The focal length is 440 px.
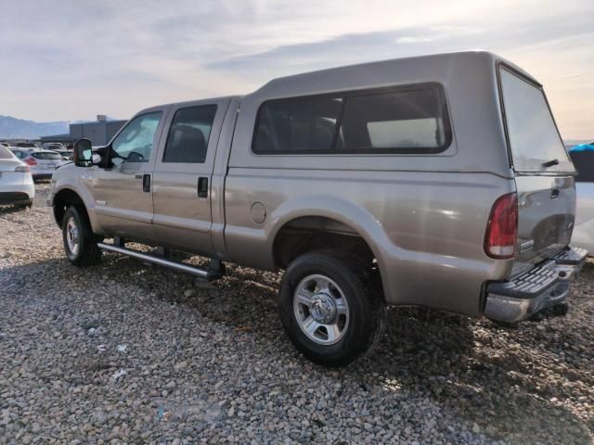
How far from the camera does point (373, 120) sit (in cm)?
304

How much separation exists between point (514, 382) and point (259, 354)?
1.84 metres

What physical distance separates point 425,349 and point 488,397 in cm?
71

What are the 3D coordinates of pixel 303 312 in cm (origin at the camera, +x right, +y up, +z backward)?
(5, -69, -337)

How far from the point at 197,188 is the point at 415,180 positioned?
213cm

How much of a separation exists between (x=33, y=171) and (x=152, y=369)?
54.0 feet

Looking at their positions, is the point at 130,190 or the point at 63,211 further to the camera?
the point at 63,211

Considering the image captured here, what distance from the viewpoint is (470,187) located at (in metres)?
2.54

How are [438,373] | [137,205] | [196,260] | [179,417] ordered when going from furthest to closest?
[196,260] > [137,205] > [438,373] > [179,417]

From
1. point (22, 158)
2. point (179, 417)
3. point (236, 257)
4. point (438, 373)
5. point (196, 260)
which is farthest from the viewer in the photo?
point (22, 158)

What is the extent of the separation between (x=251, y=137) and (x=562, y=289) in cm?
261

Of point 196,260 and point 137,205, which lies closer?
point 137,205

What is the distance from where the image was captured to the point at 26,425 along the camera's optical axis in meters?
2.58

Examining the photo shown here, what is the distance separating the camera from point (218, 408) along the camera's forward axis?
275cm

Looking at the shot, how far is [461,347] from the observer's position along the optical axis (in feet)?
11.8

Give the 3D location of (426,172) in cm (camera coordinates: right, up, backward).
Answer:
(79, 30, -272)

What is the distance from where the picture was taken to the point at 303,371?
3.20m

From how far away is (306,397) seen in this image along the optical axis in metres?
2.88

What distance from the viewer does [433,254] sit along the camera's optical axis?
8.89ft

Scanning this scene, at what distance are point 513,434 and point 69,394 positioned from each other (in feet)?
8.99

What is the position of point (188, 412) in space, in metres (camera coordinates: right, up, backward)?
(-0.66, -1.16, -2.70)

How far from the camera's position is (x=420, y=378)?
311 centimetres

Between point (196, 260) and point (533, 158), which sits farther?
point (196, 260)
